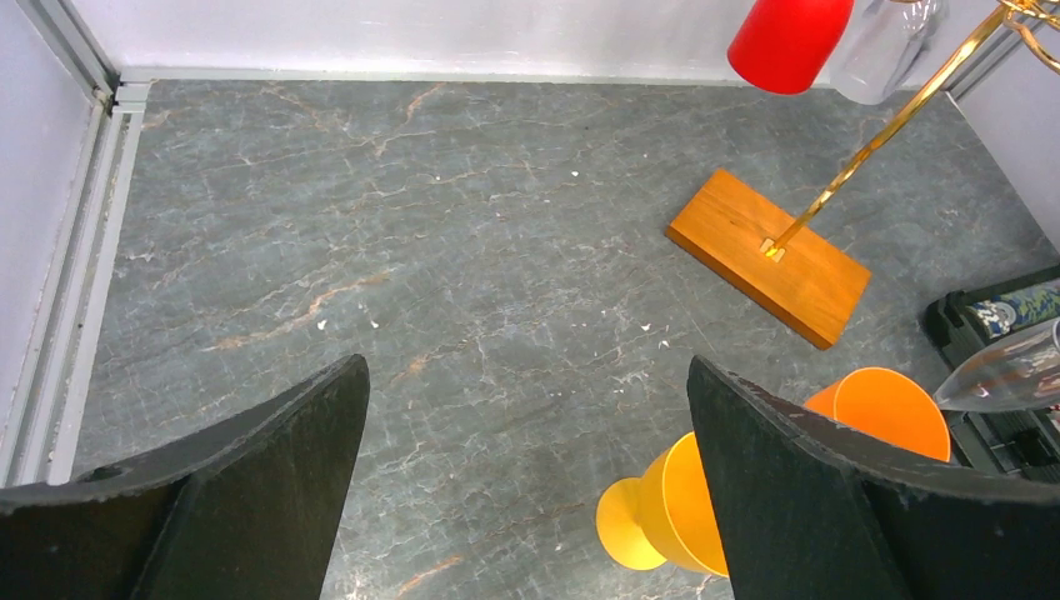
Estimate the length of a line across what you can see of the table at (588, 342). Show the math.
Physical size: about 82.9 cm
Endpoints: (100, 337), (930, 347)
Apparent size = sqrt((930 - 100)^2 + (347 - 337)^2) = 830 px
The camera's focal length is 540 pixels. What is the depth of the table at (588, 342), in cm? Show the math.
Distance = focal length * physical size / apparent size = 540 * 82.9 / 830 = 53.9 cm
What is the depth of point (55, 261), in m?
0.510
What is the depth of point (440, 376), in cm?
49.5
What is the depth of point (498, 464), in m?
0.468
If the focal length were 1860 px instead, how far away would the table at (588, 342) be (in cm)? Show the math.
Distance = focal length * physical size / apparent size = 1860 * 82.9 / 830 = 185.8 cm
